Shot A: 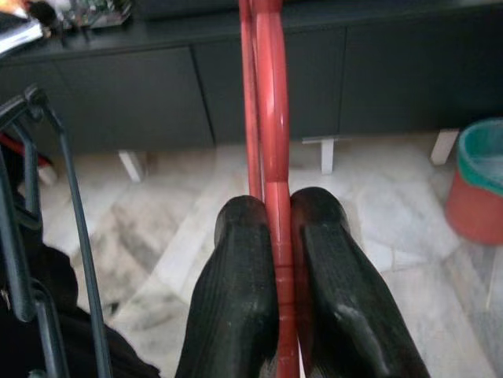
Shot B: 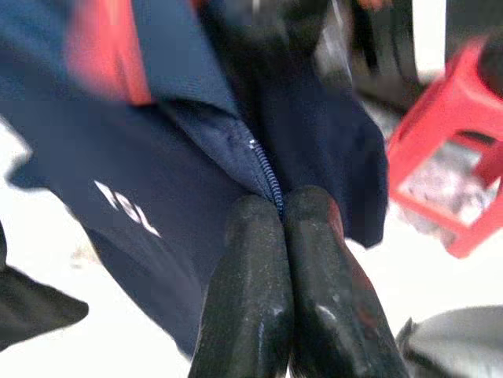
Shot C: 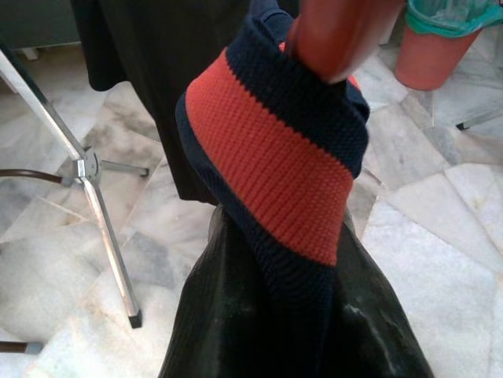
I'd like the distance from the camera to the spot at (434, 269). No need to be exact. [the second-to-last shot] Depth: 87 cm.
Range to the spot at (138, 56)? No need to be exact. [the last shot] Around 51 cm.
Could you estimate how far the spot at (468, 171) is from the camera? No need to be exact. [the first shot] It's roughly 78 cm from the lens.
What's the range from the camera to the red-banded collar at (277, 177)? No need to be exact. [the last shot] About 6 cm.
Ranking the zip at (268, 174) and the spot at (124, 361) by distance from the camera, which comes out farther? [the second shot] The farther one is the spot at (124, 361).
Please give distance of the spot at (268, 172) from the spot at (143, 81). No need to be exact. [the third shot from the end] Straight line: 87 cm.
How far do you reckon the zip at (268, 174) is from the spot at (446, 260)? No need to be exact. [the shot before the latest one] Close to 97 cm.
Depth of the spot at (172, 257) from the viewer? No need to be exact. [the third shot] It's roughly 82 cm from the lens.
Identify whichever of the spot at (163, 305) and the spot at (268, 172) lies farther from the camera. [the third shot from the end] That would be the spot at (163, 305).
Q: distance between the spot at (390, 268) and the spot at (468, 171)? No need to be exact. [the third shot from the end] About 32 cm apart.
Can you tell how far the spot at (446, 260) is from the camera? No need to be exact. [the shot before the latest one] Depth: 88 cm.
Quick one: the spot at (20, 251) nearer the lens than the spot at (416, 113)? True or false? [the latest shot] true
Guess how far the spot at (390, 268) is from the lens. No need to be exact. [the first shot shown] Roughly 87 cm from the viewpoint.
